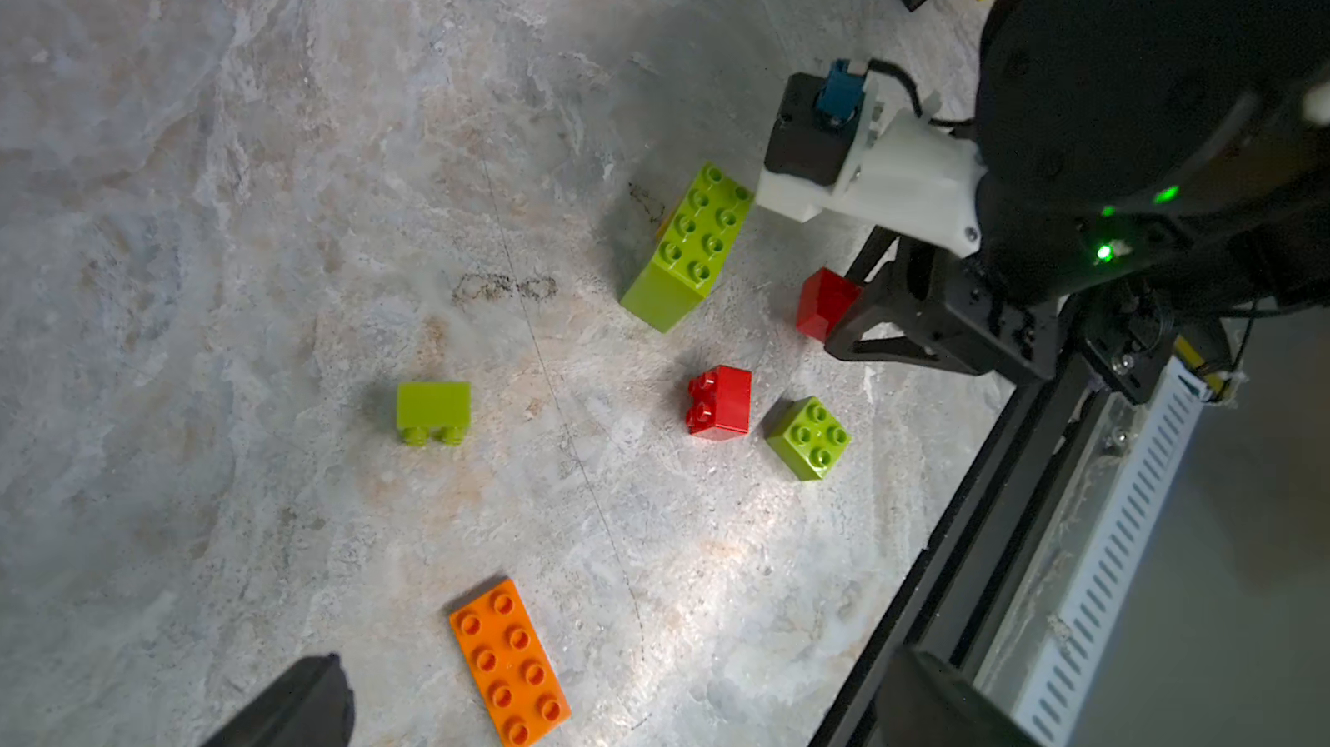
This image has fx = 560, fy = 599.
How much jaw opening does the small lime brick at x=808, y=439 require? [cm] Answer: Around 4 cm across.
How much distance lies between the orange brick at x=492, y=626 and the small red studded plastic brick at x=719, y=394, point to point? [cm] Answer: My estimate is 15 cm.
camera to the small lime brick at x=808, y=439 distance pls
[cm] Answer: 31 cm.
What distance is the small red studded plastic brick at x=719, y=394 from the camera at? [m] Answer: It's about 0.29 m away.
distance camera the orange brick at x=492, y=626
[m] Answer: It's 0.26 m away.
